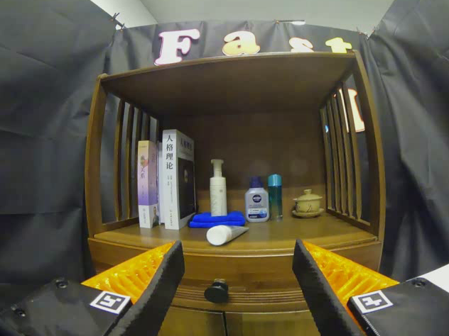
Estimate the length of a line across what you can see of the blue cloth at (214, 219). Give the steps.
Actual size ≈ 13.4 cm
Edge pixels: (190, 220), (244, 219)
Size in pixels = √((244 − 190)² + (220 − 219)²) = 54 px
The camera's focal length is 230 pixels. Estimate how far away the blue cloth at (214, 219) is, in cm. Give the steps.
Depth = focal length × actual size ÷ size in pixels = 230 × 13.4 ÷ 54 = 57.1 cm
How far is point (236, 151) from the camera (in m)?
0.741
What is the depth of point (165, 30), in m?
1.734
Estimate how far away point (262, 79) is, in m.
0.514
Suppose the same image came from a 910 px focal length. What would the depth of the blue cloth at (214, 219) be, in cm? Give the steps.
Depth = focal length × actual size ÷ size in pixels = 910 × 13.4 ÷ 54 = 225.8 cm
